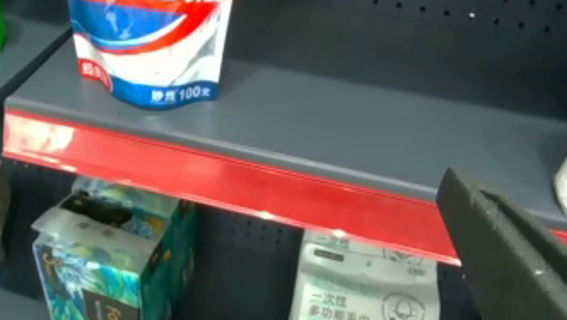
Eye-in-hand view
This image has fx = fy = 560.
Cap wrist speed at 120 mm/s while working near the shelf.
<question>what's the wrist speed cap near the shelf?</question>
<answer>120 mm/s</answer>
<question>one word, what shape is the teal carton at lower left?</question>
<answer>Rectangular</answer>
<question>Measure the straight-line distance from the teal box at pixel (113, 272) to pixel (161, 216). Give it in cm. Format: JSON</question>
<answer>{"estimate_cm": 9.1}</answer>
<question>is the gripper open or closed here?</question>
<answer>Can't tell from this view</answer>
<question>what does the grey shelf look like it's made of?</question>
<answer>It looks like painted metal.</answer>
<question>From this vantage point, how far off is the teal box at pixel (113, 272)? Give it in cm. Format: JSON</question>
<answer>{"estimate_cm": 54.8}</answer>
